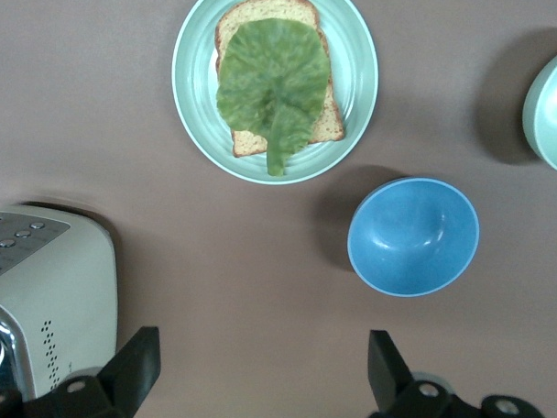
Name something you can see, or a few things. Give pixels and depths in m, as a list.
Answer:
- green plate [359,73]: 0.350 m
- blue bowl [413,236]: 0.408 m
- toaster [46,284]: 0.313 m

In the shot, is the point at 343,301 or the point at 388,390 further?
the point at 343,301

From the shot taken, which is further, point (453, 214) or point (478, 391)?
point (478, 391)

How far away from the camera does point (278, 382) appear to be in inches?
20.10

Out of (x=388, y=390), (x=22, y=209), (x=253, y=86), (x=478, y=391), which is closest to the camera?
(x=388, y=390)

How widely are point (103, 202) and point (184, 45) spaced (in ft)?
0.672

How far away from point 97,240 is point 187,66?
21.2cm

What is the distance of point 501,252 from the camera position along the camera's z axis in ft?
1.398

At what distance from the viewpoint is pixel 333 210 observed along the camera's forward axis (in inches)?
16.37

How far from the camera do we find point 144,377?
0.136m

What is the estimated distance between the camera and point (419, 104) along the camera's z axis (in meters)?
0.370

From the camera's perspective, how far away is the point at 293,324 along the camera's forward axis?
0.474 meters

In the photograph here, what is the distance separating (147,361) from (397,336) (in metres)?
0.415

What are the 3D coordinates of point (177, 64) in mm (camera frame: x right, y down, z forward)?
(-97, -138, 342)

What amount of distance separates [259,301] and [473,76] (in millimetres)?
355

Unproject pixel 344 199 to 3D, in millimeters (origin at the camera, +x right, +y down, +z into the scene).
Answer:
(76, -11, 411)

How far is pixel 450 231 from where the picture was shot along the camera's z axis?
0.387 metres

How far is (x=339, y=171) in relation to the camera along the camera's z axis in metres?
0.399
